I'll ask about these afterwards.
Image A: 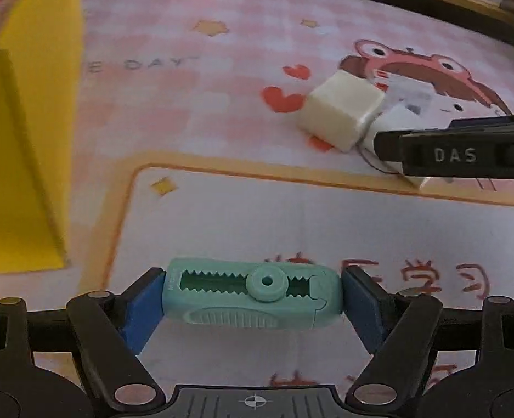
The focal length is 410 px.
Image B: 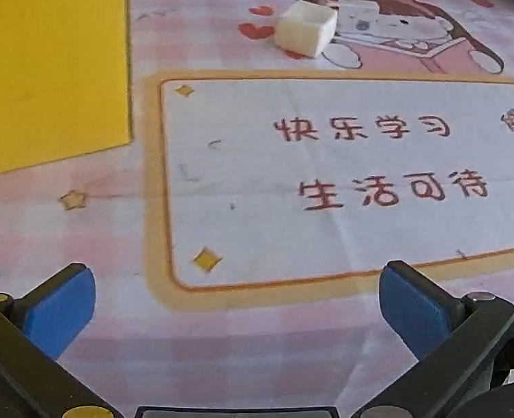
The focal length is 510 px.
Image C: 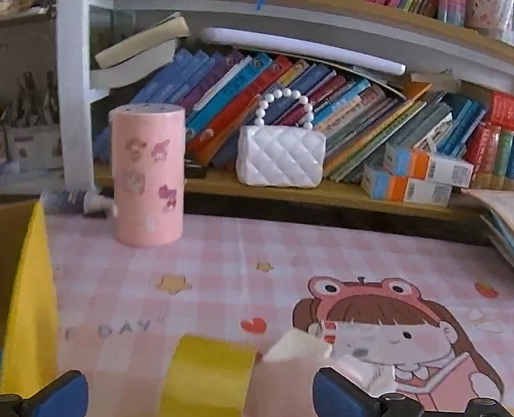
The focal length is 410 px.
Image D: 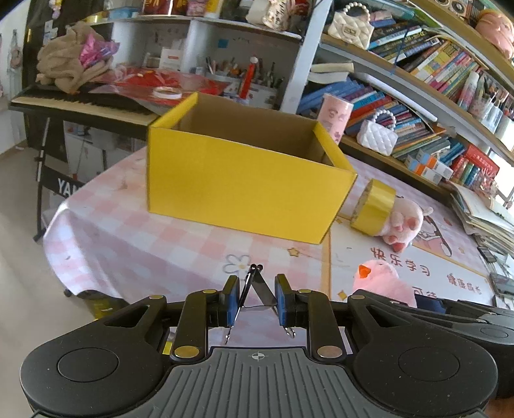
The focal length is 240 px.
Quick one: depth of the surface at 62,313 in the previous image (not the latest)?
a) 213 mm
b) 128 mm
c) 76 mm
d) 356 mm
d
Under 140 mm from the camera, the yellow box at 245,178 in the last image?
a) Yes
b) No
b
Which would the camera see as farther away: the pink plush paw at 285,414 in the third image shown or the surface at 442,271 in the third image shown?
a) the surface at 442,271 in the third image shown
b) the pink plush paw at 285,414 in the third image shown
a
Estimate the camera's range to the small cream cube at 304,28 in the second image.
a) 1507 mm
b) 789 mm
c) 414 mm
c
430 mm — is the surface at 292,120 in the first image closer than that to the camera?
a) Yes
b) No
a
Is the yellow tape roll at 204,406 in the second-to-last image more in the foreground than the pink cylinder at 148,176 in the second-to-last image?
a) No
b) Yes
b
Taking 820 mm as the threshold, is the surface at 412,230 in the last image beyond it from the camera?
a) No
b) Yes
a
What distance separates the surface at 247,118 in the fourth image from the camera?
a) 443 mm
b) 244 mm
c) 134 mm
a
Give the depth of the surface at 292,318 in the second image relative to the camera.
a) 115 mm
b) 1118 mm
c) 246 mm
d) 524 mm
c
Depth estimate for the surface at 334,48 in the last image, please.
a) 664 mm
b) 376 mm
a
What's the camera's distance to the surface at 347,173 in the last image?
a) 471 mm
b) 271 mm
b
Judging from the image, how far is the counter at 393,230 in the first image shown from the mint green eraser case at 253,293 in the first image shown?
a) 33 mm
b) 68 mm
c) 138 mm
c
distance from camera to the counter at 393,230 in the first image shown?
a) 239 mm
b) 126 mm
a
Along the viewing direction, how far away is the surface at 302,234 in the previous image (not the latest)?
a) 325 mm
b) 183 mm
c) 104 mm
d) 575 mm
d
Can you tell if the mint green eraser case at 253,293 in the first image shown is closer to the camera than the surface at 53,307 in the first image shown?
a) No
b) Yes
b
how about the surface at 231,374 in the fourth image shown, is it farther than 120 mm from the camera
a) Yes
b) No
b
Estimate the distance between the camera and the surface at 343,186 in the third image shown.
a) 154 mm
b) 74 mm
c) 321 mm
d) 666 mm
d
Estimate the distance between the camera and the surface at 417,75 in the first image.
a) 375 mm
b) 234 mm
a
